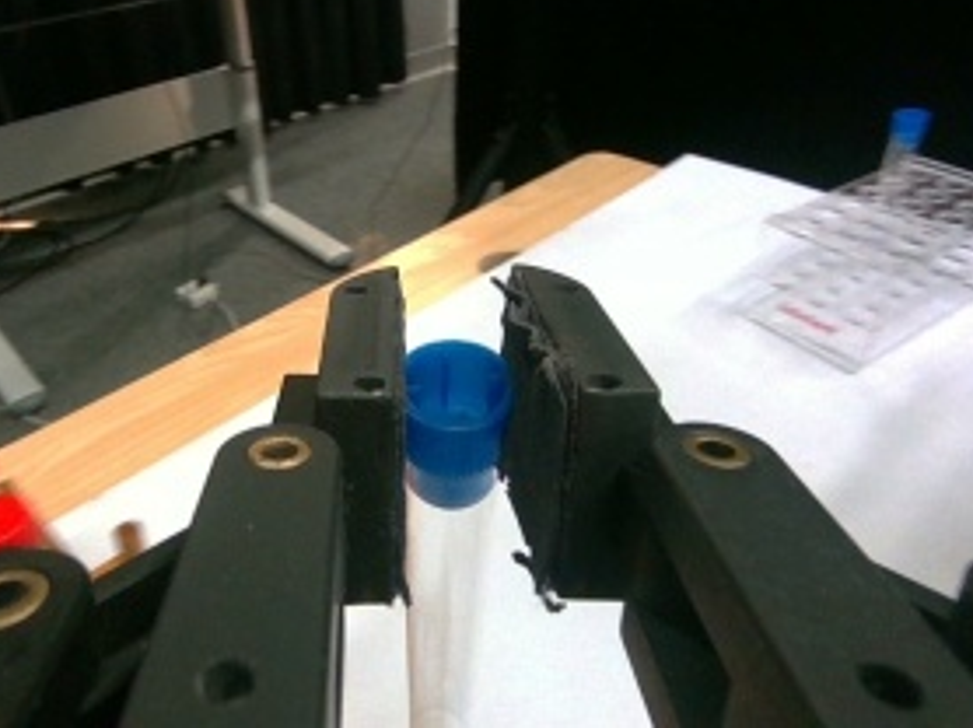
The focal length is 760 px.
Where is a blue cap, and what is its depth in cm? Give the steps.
Position in the image: (456, 369)
Opposite edges: (458, 341), (458, 505)
Size in pixels = 505 - 341 = 164 px
Physical size ≈ 2.1 cm
Depth = focal length · physical size / size in pixels = 760 · 2.1 / 164 = 9.7 cm
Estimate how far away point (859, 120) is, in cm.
101.9
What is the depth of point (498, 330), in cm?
49.8
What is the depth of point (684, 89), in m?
1.256
